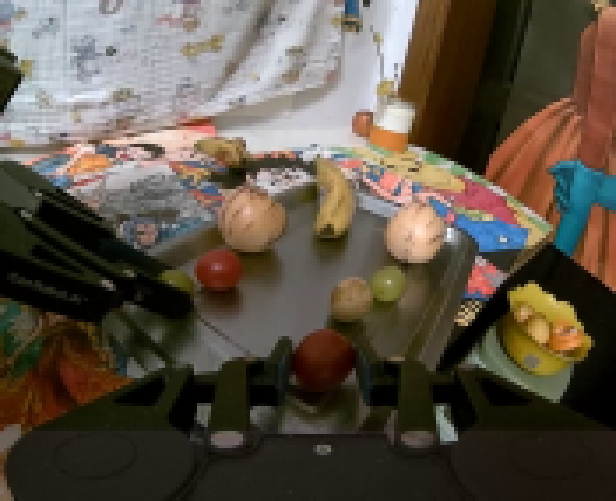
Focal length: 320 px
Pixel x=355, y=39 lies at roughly 59.9 cm from the camera.
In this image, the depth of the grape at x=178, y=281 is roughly 18.8 cm.
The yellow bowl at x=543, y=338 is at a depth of 47.8 cm.
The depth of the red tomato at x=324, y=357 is 13.2 cm.
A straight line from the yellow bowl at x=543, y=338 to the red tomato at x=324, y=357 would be 57.0 cm long.
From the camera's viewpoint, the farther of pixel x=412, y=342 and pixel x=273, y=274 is pixel x=273, y=274.
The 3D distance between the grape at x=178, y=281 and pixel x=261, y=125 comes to 49.6 cm.
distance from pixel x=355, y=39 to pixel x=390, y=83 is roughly 19.1 cm
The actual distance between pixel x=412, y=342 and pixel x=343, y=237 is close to 13.5 cm.
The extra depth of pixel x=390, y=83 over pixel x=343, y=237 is 20.9 cm.
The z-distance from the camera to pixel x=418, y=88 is 61.5 cm.
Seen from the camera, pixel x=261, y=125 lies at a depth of 60.6 cm.
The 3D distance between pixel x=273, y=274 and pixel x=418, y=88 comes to 58.6 cm.
